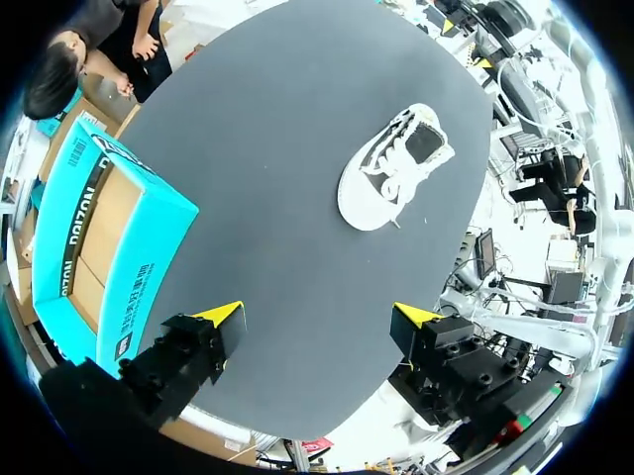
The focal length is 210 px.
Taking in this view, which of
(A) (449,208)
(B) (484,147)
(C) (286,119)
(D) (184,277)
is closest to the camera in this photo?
(D) (184,277)

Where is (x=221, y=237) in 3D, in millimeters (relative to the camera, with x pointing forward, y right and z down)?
(281, -141, 6)

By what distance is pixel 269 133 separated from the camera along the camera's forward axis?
11.57 inches

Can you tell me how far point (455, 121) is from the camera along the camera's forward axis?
0.376m

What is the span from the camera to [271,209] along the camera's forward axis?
295mm

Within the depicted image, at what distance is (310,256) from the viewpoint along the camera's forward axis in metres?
0.306

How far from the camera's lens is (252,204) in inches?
11.40

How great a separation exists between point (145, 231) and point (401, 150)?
31.2 centimetres

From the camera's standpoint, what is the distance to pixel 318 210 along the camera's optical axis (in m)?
0.309

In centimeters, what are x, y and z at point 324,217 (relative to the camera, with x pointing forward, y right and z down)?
(31.0, 0.8, -2.3)

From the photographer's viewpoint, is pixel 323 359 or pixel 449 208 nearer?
pixel 323 359

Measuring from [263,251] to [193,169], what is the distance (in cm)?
16.9

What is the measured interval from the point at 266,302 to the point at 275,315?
2.5 cm

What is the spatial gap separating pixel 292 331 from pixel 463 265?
1.042 meters

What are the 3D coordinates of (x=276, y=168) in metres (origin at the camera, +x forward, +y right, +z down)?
(0.297, -0.062, -0.095)

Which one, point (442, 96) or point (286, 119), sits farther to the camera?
point (442, 96)

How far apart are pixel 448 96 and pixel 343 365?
65.9cm

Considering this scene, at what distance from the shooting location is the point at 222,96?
0.275m

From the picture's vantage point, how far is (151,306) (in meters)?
0.246

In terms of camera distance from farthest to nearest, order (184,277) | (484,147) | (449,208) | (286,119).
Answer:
1. (484,147)
2. (449,208)
3. (286,119)
4. (184,277)

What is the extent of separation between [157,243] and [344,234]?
25.9 cm

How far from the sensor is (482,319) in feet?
2.521

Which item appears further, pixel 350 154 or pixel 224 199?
pixel 350 154
